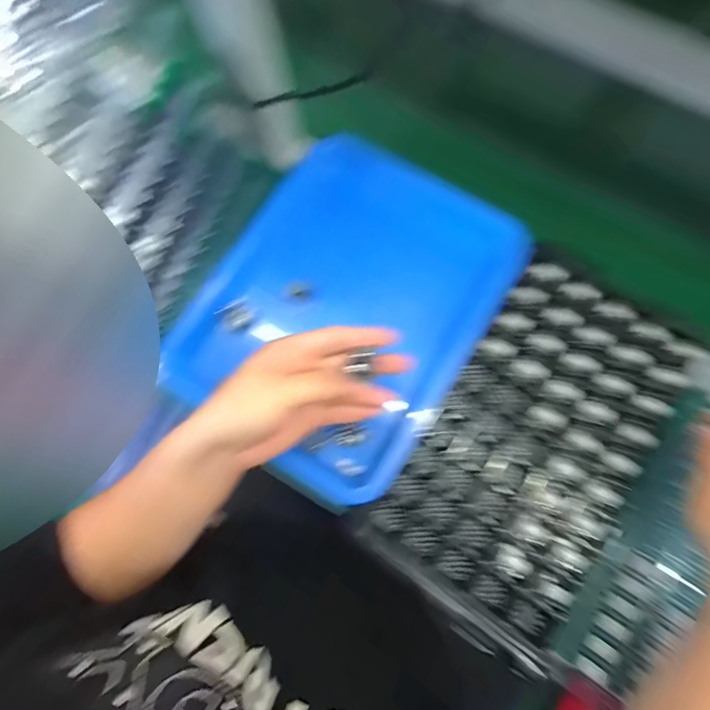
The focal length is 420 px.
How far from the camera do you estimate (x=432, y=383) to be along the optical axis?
16.27 inches

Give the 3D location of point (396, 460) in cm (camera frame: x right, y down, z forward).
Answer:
(4.0, 9.9, 39.5)

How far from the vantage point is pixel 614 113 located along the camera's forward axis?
2.219 feet

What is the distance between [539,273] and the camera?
1.431ft

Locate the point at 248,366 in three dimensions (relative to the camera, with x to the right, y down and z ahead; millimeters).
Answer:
(-78, 8, 312)

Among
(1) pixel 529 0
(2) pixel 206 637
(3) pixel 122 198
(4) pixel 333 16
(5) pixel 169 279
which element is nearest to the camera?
(2) pixel 206 637

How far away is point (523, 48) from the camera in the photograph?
2.079ft

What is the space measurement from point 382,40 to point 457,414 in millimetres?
553

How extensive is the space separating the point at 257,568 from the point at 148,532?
133 mm

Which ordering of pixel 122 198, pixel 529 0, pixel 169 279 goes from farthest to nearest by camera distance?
pixel 529 0
pixel 169 279
pixel 122 198

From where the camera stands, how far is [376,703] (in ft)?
1.265

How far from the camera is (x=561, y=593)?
373mm

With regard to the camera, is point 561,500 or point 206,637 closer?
point 206,637

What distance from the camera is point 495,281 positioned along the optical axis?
42.4 cm

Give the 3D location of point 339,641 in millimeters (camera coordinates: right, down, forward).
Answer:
(-14, 277, 412)

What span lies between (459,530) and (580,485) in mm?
120

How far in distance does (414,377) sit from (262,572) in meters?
0.244

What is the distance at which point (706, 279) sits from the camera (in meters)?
1.778

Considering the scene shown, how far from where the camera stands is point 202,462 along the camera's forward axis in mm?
312

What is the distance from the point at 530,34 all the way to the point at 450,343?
1.821ft

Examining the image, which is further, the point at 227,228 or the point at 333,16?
the point at 333,16

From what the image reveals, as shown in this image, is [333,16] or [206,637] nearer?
[206,637]

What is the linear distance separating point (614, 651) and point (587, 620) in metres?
0.028
